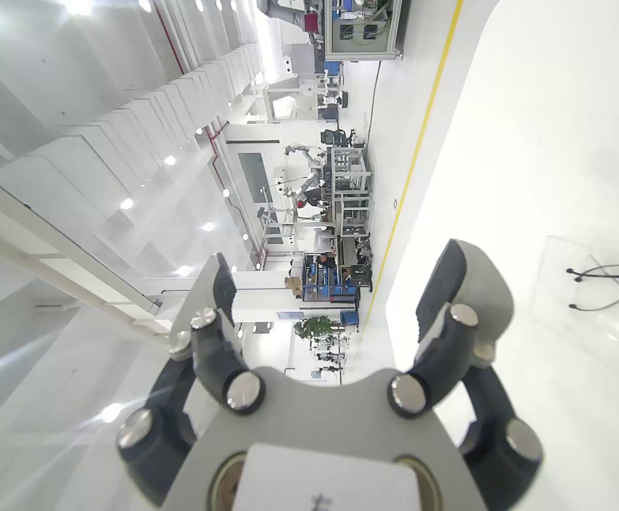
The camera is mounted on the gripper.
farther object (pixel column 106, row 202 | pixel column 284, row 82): Pixel column 284, row 82.
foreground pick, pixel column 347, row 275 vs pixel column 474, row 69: Pixel column 474, row 69.
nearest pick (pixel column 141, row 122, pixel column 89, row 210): Pixel column 89, row 210.
